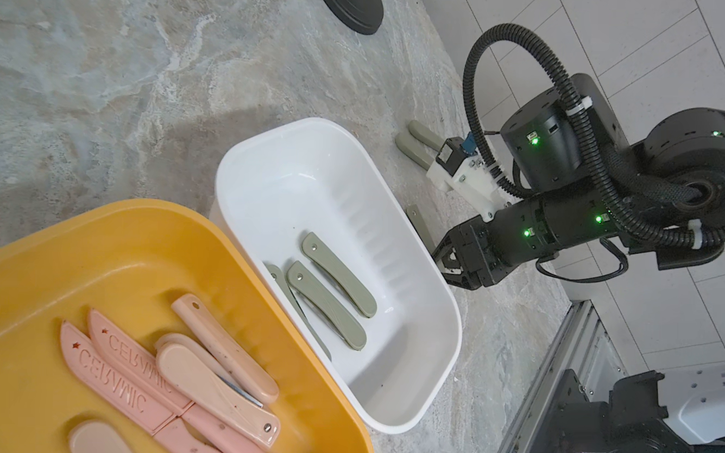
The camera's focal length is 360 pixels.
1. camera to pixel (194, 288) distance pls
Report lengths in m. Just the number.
0.267
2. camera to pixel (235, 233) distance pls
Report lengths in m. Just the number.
0.241
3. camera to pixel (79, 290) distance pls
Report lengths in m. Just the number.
0.228
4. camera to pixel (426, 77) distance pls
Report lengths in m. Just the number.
0.600
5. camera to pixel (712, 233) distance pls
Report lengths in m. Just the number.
0.248
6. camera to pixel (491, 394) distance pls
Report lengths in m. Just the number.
0.430
